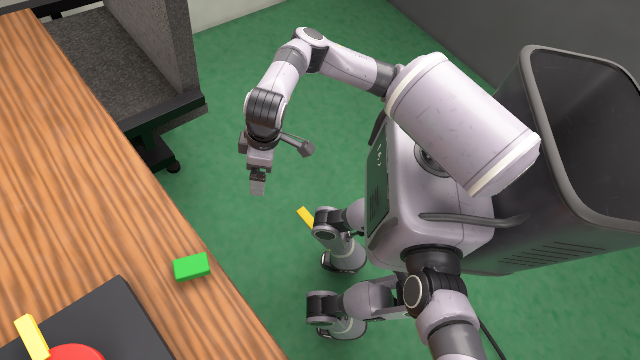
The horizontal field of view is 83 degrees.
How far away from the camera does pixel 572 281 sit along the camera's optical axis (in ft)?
6.419

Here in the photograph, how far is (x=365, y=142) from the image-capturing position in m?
2.186

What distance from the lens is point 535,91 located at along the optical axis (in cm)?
63.6

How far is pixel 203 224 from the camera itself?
1.759m

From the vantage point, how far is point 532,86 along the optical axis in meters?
0.642

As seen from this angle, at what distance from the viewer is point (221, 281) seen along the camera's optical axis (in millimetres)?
898

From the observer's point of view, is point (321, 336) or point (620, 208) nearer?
point (620, 208)

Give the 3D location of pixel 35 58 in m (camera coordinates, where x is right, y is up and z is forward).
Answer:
(-0.883, 0.377, 1.134)

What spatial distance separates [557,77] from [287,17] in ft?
7.332

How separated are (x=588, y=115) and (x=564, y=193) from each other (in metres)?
0.362

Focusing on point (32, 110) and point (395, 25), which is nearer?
point (32, 110)

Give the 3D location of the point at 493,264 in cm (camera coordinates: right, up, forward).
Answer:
(37.8, -18.4, 79.7)

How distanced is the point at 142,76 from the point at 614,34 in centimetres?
236.9

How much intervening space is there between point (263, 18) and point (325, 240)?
6.049 feet

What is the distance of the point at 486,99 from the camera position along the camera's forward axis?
1.791ft

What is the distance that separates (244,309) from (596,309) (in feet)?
6.390

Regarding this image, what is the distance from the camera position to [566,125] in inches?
32.39

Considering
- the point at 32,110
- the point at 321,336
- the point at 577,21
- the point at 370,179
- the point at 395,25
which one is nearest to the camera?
the point at 370,179

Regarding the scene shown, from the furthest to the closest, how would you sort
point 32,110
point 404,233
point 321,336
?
point 321,336 → point 32,110 → point 404,233

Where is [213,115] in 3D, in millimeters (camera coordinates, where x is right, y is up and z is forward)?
(-609, 369, 2091)

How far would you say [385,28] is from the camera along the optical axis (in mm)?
2773

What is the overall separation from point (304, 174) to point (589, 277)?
1.649 metres

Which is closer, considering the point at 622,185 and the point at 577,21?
the point at 622,185
